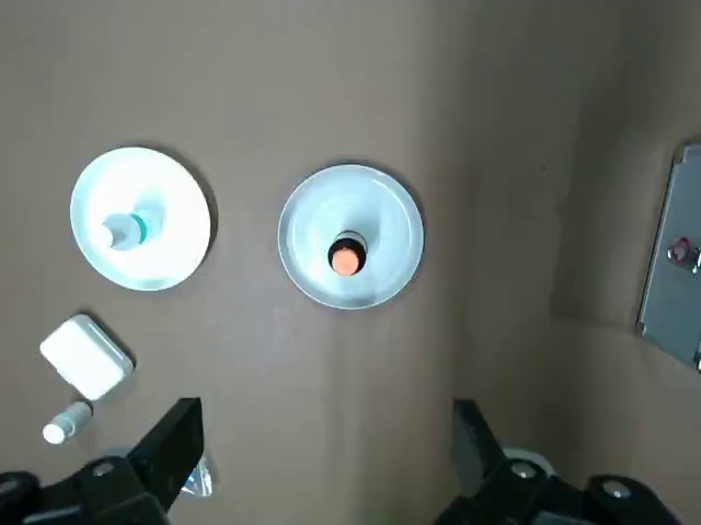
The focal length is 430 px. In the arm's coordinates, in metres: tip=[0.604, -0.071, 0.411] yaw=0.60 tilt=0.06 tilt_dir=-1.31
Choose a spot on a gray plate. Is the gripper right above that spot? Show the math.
Gray plate: at (303, 275)
Where the gripper would land: (355, 263)
Offset right in the image ≈ -0.070 m
Offset up in the image ≈ -0.032 m
Image right, in the arm's axes = (cos(yaw), sin(yaw)) = (cos(0.60), sin(0.60)) = (0.825, 0.565)
Image up, in the arm's axes = (-sin(yaw), cos(yaw)) = (-0.565, 0.825)
Move = offset right × image right + offset up × image up = -0.070 × (0.825, 0.565) + (-0.032) × (-0.565, 0.825) = (-0.040, -0.066) m
Goal = tip + move = (0.604, -0.071) + (-0.040, -0.066) = (0.564, -0.137) m
Distance to move = √((-0.040)² + (-0.066)²) = 0.077 m
Lined up (within 0.02 m)? 0.077 ≥ 0.02, so no
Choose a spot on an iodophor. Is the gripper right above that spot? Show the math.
Iodophor: at (347, 259)
Where the gripper would land: (355, 263)
Offset right in the image ≈ -0.008 m
Offset up in the image ≈ 0.004 m
Image right, in the arm's axes = (cos(yaw), sin(yaw)) = (cos(0.60), sin(0.60)) = (0.825, 0.565)
Image up, in the arm's axes = (-sin(yaw), cos(yaw)) = (-0.565, 0.825)
Move = offset right × image right + offset up × image up = -0.008 × (0.825, 0.565) + 0.004 × (-0.565, 0.825) = (-0.009, -0.001) m
Goal = tip + move = (0.604, -0.071) + (-0.009, -0.001) = (0.595, -0.072) m
Distance to move = √((-0.009)² + (-0.001)²) = 0.009 m
Lined up (within 0.02 m)? 0.009 < 0.02, so yes
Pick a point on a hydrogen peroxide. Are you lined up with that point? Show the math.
Hydrogen peroxide: at (124, 232)
Where the gripper would land: (355, 263)
Offset right in the image ≈ -0.276 m
Offset up in the image ≈ 0.030 m
Image right, in the arm's axes = (cos(yaw), sin(yaw)) = (cos(0.60), sin(0.60)) = (0.825, 0.565)
Image up, in the arm's axes = (-sin(yaw), cos(yaw)) = (-0.565, 0.825)
Move = offset right × image right + offset up × image up = -0.276 × (0.825, 0.565) + 0.030 × (-0.565, 0.825) = (-0.245, -0.131) m
Goal = tip + move = (0.604, -0.071) + (-0.245, -0.131) = (0.359, -0.202) m
Distance to move = √((-0.245)² + (-0.131)²) = 0.278 m
Lined up (within 0.02 m)? 0.278 ≥ 0.02, so no
